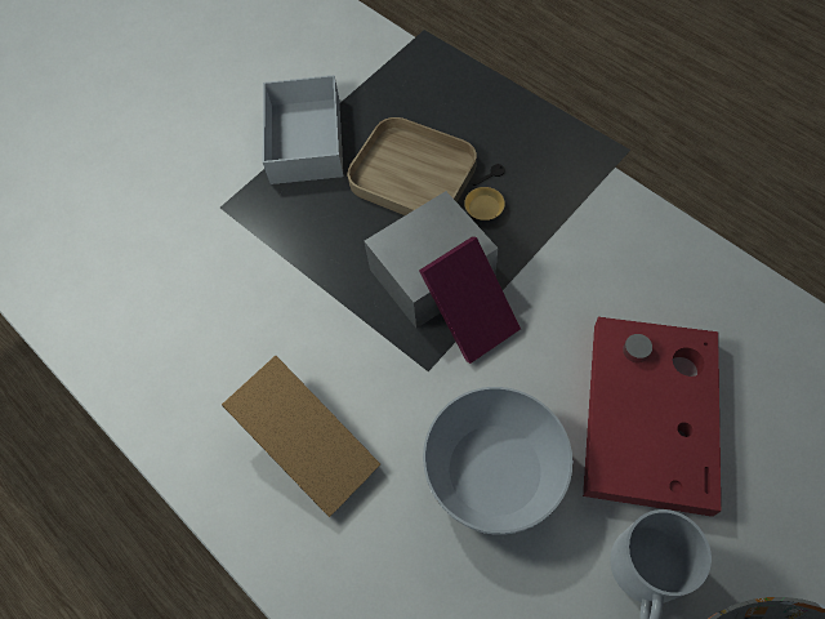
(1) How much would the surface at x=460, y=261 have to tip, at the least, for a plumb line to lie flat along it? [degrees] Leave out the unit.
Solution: 46
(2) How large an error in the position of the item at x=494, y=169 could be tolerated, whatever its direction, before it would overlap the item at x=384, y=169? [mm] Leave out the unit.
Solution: 7
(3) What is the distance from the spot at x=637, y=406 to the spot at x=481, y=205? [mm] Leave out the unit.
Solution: 339
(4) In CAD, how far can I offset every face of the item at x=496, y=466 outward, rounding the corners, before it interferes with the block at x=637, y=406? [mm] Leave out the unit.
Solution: 25
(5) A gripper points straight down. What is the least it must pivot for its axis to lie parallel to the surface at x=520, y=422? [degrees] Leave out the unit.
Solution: 42
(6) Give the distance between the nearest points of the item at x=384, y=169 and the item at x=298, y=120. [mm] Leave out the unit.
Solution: 10
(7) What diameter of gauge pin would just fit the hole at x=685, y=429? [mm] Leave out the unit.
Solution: 17
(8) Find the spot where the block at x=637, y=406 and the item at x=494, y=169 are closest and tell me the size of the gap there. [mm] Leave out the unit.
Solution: 254
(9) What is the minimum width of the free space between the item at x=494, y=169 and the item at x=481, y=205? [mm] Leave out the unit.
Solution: 16
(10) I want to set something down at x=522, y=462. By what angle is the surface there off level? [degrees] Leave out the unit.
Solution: 0
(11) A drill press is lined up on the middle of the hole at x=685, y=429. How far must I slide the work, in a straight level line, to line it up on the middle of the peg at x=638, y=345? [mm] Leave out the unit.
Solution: 104
